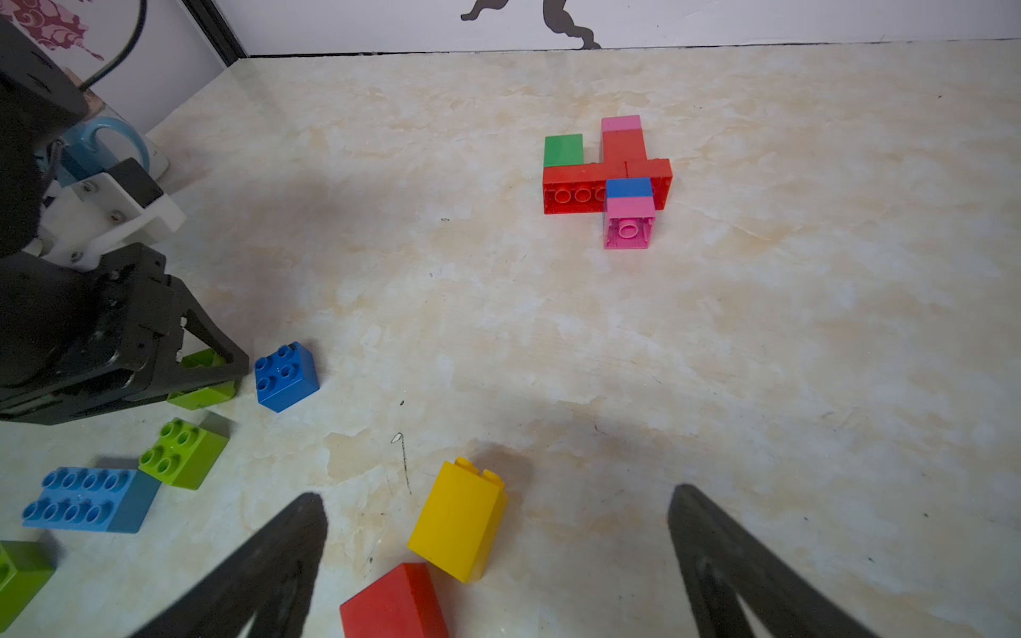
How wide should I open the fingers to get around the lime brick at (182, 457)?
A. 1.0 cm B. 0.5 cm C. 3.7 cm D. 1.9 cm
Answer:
C
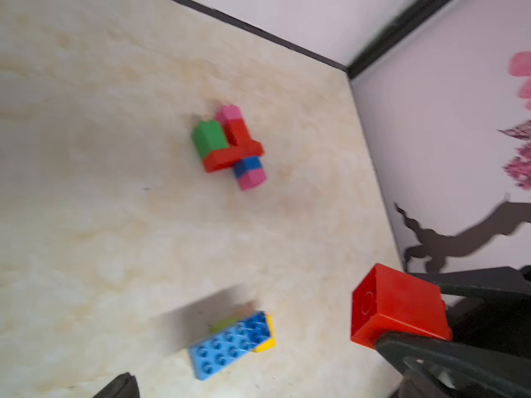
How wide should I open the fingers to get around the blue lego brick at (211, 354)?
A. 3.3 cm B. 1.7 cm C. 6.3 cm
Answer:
A
